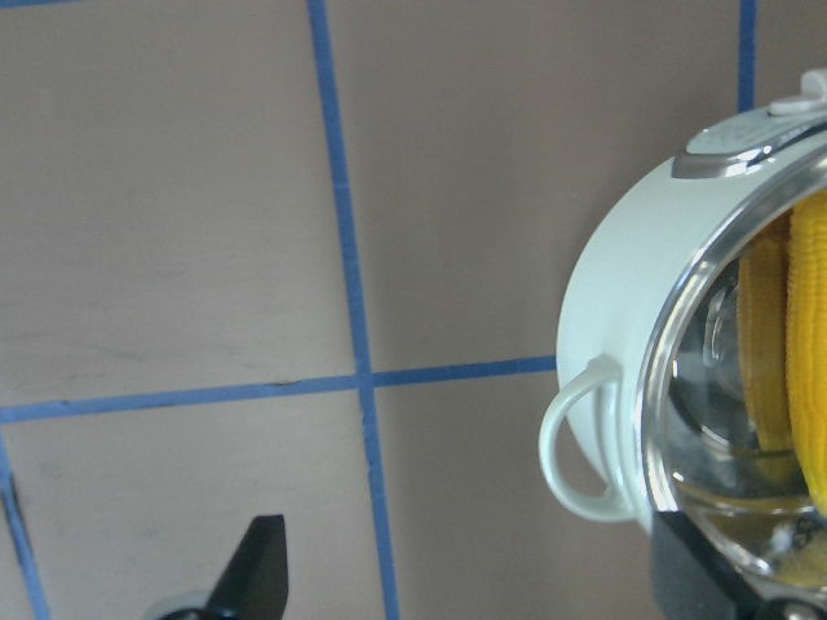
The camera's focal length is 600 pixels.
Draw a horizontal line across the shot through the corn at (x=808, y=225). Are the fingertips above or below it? The fingertips appear below the corn at (x=808, y=225) in the shot.
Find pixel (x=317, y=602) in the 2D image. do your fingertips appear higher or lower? The fingertips are higher in the 2D image.
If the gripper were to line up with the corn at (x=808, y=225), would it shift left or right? Right.
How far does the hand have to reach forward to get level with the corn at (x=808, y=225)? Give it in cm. Around 11.5 cm to go.
